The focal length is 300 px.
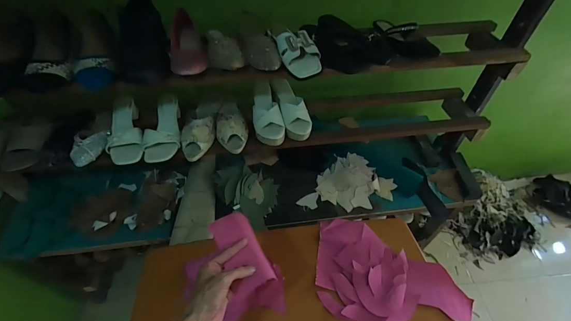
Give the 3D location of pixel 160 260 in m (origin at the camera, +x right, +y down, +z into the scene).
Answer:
(-0.327, 0.261, 0.772)

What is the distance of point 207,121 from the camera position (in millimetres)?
815

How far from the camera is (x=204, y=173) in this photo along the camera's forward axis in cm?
99.0

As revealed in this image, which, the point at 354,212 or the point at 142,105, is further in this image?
the point at 354,212

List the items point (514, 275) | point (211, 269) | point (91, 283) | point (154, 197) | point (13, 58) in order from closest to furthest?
point (211, 269) < point (13, 58) < point (154, 197) < point (91, 283) < point (514, 275)

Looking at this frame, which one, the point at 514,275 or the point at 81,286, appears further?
the point at 514,275

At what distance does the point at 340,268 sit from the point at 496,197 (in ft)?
4.66

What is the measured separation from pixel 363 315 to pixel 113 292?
1.22m

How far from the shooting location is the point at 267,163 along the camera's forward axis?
3.635ft

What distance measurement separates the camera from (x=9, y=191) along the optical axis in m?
0.98

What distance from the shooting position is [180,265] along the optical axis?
0.77 metres

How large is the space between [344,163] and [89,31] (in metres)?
0.81

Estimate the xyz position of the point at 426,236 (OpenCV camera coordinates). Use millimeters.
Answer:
(651, 352, 1360)

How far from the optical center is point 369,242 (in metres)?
0.80

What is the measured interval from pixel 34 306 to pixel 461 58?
1495 mm

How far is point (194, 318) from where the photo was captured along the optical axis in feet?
1.41

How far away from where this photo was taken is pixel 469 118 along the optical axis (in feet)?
3.13

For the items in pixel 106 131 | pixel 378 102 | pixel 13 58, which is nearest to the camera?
pixel 13 58

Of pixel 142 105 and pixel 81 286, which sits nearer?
pixel 142 105

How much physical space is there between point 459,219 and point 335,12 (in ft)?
4.37

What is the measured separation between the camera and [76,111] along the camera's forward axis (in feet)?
2.89

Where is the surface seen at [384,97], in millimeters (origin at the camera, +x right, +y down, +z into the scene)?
(345, -221, 1029)

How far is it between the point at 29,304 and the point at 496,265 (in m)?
1.97
